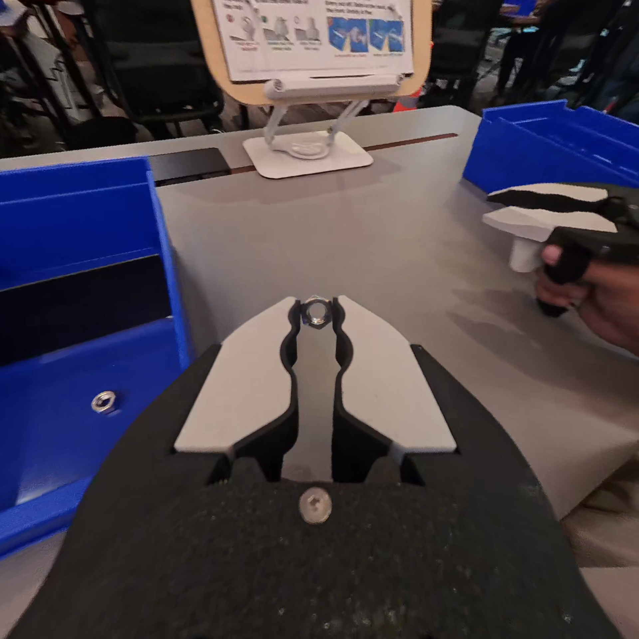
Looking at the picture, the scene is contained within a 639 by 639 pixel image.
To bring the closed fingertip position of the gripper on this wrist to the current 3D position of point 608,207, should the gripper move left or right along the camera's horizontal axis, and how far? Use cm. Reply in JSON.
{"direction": "right", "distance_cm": 25.6}

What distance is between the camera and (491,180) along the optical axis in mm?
460

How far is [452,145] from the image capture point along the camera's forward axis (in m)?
0.595

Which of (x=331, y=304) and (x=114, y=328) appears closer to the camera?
(x=331, y=304)

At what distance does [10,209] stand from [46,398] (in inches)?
7.46

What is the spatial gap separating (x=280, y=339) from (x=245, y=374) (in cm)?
1.9

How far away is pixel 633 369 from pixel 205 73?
1.892m

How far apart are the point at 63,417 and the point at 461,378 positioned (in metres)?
0.349

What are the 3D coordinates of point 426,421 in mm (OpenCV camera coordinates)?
(27, 26, 68)

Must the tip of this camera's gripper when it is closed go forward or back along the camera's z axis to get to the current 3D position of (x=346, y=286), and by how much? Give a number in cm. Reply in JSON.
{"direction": "forward", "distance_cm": 18.2}

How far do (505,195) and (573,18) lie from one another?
374.5 centimetres

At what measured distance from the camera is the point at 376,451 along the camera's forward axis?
6.7 centimetres

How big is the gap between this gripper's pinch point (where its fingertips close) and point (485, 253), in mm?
341

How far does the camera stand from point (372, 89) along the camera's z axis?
1.297ft

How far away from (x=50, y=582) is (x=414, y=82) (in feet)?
1.969

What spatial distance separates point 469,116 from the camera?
2.337 feet

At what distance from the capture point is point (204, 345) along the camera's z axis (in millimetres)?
266

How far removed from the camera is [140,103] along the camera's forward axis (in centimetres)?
131.0

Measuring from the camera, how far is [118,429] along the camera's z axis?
215 millimetres

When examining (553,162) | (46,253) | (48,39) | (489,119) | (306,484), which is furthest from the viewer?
(48,39)

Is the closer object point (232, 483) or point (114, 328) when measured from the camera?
point (232, 483)

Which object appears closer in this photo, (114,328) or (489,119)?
(114,328)

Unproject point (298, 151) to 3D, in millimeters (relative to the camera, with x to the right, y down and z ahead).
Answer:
(-40, -318, 507)

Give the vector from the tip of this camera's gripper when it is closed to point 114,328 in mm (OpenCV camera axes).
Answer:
(-193, 19, 111)

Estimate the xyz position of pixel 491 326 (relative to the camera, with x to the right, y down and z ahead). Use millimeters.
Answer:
(193, 8, 301)

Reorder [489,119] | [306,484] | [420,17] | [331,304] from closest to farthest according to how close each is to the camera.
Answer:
[306,484] → [331,304] → [420,17] → [489,119]

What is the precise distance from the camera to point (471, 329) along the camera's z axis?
0.975 ft
